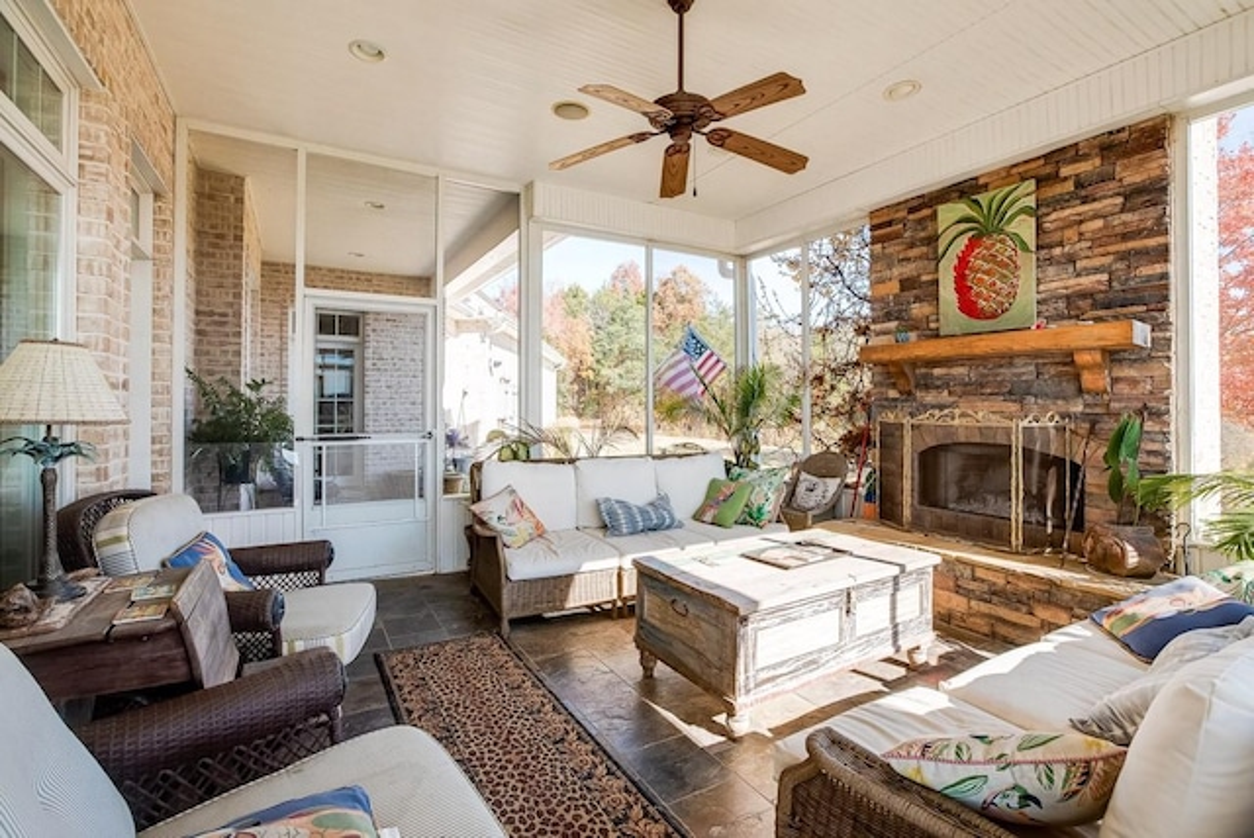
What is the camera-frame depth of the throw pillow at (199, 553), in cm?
235.4
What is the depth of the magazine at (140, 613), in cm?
155.3
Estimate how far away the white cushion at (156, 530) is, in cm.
203.7
